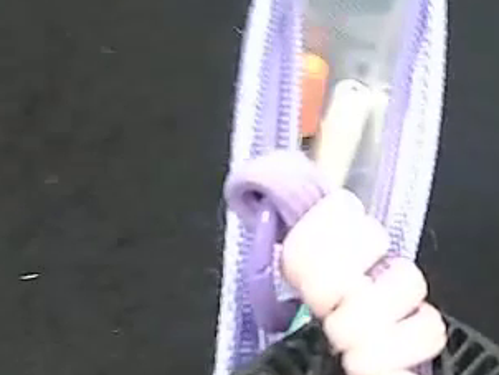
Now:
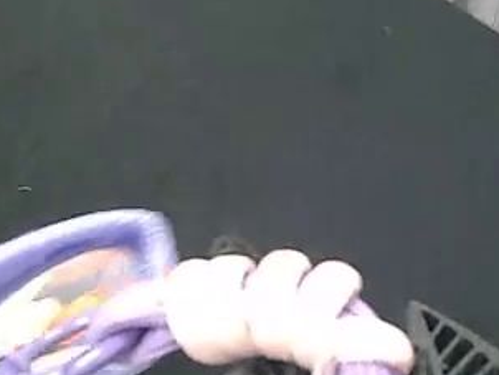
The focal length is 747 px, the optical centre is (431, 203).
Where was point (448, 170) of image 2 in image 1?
out of view
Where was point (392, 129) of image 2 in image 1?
out of view
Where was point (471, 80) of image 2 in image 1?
out of view
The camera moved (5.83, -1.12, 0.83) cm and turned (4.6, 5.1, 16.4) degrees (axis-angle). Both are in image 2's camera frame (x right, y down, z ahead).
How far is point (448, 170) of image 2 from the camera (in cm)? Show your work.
Same point in image 1: out of view, so can't triangulate
Depth by eye ≈ 38.5 cm
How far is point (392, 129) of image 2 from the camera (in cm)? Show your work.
Same point in image 1: out of view, so can't triangulate
Depth by eye ≈ 38.5 cm
